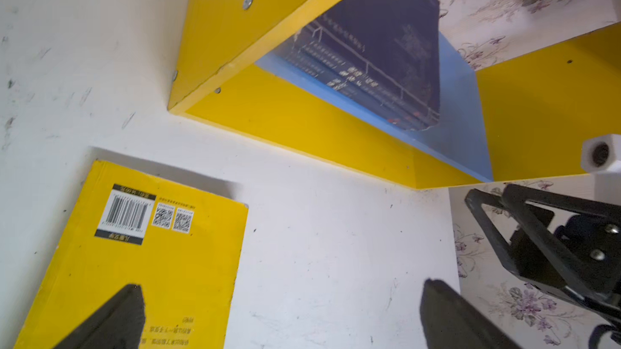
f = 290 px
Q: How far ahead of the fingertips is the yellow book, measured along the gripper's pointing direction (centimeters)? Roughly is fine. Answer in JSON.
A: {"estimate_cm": 12}
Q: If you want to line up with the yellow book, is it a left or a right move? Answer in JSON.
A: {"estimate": "left"}
